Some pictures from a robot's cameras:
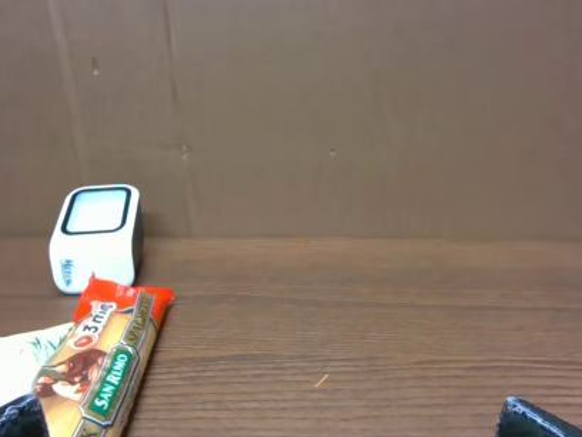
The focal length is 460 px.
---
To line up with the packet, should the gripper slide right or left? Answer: left
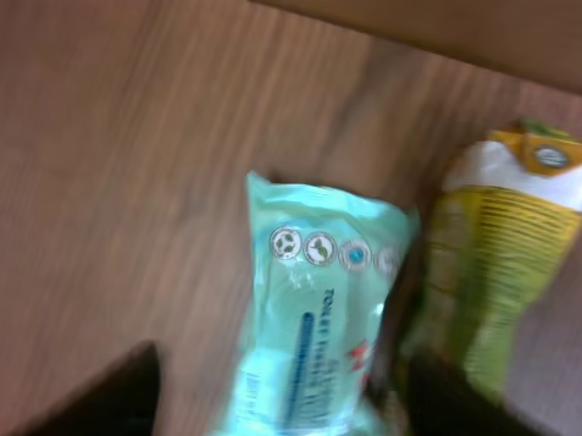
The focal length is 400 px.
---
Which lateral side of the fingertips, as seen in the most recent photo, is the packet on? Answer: right
